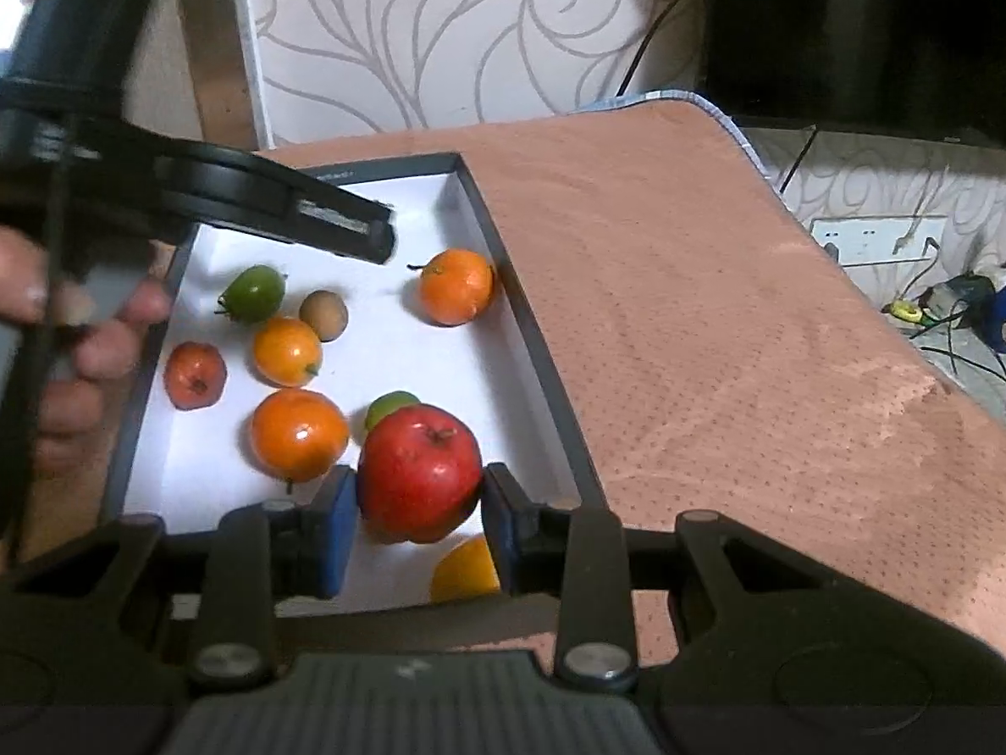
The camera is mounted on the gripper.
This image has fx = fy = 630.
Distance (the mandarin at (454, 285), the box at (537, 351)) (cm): 6.7
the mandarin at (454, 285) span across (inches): 1.6
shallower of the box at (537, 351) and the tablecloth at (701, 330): box
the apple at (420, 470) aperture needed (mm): 28
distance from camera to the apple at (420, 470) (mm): 133
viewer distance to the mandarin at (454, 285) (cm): 31.2
